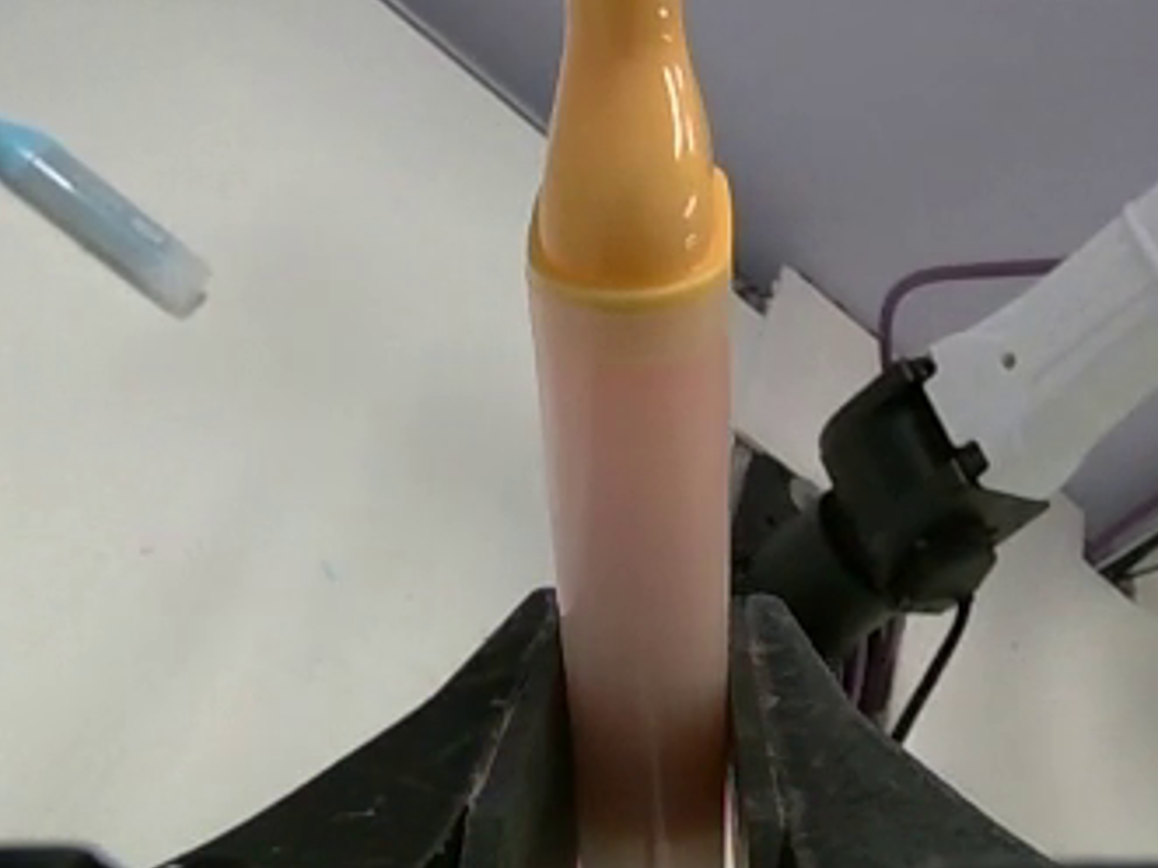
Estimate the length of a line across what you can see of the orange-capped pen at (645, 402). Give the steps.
True span: about 1.4 cm
Opposite edges: (540, 402), (729, 402)
Span in the image = 729 - 540 = 189 px
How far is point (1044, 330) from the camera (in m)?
0.515
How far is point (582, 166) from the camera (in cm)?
8.9
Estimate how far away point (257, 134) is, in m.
0.608
